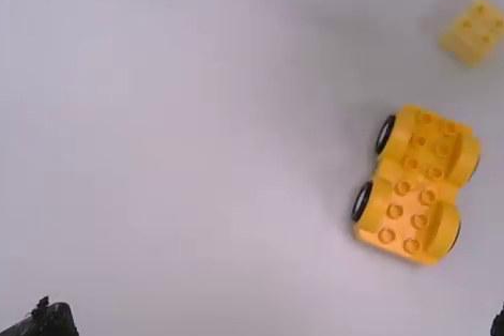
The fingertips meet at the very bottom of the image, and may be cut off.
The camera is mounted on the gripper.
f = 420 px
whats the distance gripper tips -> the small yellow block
27.0 cm from the fingertips.
